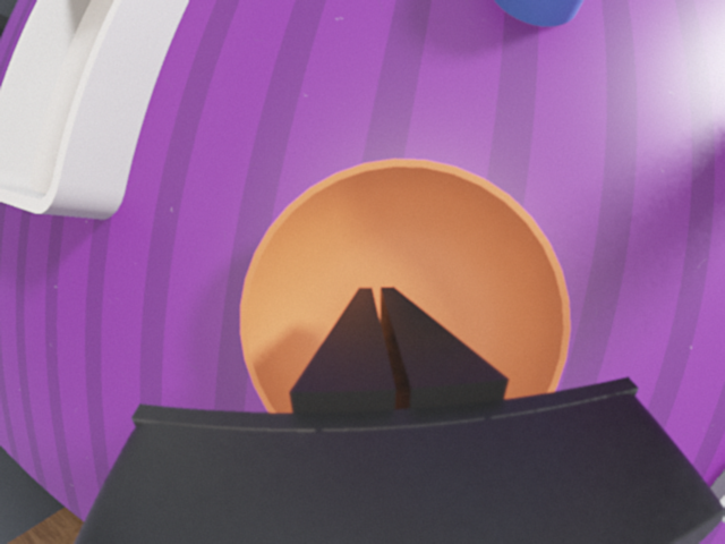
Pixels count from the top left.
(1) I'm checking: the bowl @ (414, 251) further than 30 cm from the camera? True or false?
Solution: false
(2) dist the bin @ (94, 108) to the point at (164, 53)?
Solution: 6.4 cm
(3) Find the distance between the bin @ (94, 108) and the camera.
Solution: 14.8 cm
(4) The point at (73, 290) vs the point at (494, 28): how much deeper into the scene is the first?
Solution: 5.3 cm
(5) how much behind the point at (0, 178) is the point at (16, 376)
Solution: 4.9 cm
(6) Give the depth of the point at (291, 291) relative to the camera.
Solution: 16.1 cm
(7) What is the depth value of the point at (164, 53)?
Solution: 18.3 cm
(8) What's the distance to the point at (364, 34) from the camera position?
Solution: 16.2 cm
